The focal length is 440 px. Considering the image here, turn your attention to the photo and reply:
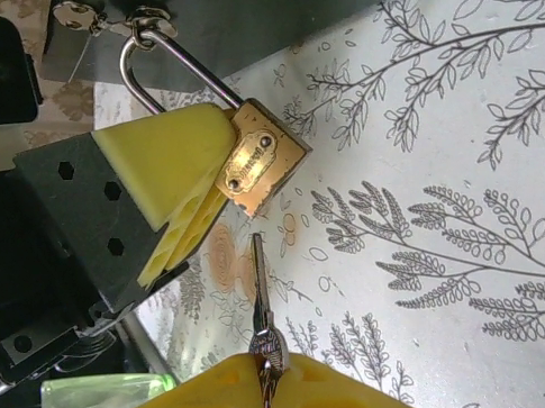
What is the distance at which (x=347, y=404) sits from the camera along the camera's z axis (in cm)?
7.1

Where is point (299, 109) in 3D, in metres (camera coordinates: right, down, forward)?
(0.011, -0.038, 0.176)

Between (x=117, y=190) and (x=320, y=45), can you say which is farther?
(x=320, y=45)

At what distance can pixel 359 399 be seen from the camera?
0.071 metres

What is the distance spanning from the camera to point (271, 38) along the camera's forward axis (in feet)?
0.542

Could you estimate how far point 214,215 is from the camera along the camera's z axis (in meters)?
0.167

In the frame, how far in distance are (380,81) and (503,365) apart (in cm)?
8.6

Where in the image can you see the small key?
(257, 284)

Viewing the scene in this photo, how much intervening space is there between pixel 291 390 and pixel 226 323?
0.176 m

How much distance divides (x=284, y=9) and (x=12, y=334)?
0.135 meters

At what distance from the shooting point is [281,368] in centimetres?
8.2

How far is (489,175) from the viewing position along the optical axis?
10.6 cm

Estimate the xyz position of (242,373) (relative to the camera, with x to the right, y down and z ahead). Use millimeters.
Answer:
(-6, 31, 80)

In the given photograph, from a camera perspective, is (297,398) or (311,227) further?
(311,227)

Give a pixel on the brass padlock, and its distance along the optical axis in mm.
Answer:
[260,172], 138 mm

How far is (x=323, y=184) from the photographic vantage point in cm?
16.3

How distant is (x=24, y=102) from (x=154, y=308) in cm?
24.5

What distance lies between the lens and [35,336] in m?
0.142

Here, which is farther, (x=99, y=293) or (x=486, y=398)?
(x=99, y=293)
